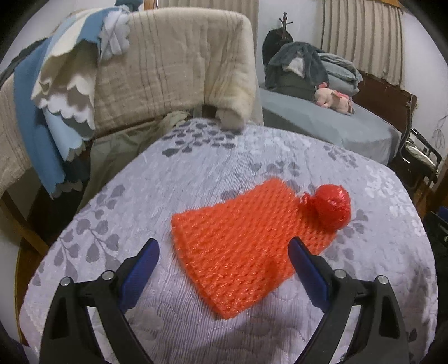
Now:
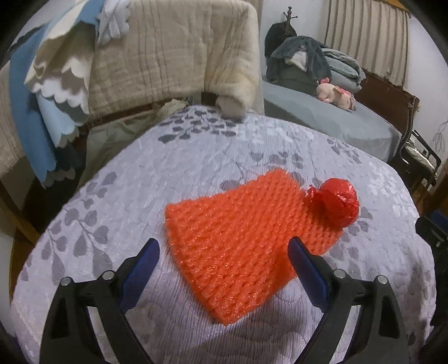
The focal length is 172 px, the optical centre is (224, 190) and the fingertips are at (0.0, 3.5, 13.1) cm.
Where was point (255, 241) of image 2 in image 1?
[252, 244]
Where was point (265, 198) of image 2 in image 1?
[262, 206]
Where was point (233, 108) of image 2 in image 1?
[232, 120]
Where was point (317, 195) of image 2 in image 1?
[310, 201]
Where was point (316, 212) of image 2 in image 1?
[310, 217]
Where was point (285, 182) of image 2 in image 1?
[281, 190]
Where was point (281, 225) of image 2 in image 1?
[276, 230]
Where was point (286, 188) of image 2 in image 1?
[281, 196]
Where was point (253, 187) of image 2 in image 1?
[250, 196]
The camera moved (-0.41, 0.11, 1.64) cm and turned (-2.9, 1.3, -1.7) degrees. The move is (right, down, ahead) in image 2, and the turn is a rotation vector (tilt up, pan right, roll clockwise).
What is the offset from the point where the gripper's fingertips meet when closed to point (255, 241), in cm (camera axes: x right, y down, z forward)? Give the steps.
Same point in image 1: (252, 244)
Lens distortion: small
With the camera's turn undone = (252, 244) rotated by (2.9, -1.3, 1.7) degrees = (246, 235)
Disparity in x = 246 - 255 = -9 px, too small to triangulate
Depth: about 11.8 cm
Right of the camera: about 2.3 cm
Down from the camera: about 3.6 cm
From the fingertips = (right, down, depth) - fingertips = (2.3, 3.6, 11.8) - (0.0, 3.5, 13.1) = (2.3, 0.1, -1.3) cm
Between the fingers? maybe
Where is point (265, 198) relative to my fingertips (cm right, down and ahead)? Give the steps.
Same point in image 1: (262, 206)
Lens distortion: small
With the camera's turn undone = (262, 206) rotated by (2.9, -1.3, 1.7) degrees = (257, 198)
Disparity in x = 257 - 265 = -8 px, too small to triangulate
Depth: about 15.0 cm
Right of the camera = (x - centre x) * depth / focal length = (265 - 224) * 15.0 / 172 = 3.6 cm
Down from the camera = (y - centre y) * depth / focal length = (198 - 190) * 15.0 / 172 = 0.7 cm
From the fingertips = (right, down, depth) - fingertips = (3.6, 0.7, 15.0) - (0.0, 3.5, 13.1) = (3.6, -2.8, 1.9) cm
Between the fingers? no
